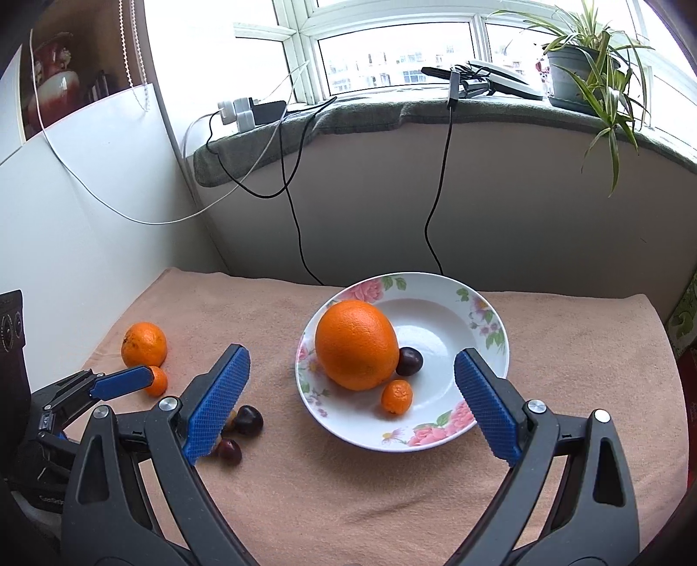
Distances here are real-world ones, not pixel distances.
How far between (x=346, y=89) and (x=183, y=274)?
1.018m

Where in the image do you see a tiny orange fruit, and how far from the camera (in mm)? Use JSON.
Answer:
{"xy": [397, 396], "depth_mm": 182}

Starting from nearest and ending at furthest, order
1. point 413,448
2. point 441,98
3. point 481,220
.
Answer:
point 413,448 → point 441,98 → point 481,220

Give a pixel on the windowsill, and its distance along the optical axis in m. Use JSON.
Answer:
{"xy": [370, 116], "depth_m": 0.314}

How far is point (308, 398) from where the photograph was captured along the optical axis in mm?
188

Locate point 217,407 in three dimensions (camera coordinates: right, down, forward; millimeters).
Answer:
(-46, 46, 77)

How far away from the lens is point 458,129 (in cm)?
28.9

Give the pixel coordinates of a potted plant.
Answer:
[580,70]

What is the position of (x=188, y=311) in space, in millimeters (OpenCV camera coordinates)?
(-240, 55, 345)

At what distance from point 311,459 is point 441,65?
4.073 ft

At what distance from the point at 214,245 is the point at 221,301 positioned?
0.305m

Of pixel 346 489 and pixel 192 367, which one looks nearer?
pixel 346 489

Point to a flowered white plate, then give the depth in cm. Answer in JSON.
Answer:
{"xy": [479, 314], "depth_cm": 21.9}

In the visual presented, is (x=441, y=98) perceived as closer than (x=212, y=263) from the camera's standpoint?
Yes

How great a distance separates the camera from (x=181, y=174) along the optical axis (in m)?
0.473

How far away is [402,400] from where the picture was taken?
0.592 feet

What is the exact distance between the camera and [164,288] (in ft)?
1.341

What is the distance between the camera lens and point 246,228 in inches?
20.16

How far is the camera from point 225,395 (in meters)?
0.084

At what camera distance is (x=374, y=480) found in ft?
0.503

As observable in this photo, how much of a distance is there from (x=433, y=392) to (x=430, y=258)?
10.31 inches

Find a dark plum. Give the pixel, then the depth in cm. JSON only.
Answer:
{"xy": [410, 362], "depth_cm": 20.5}
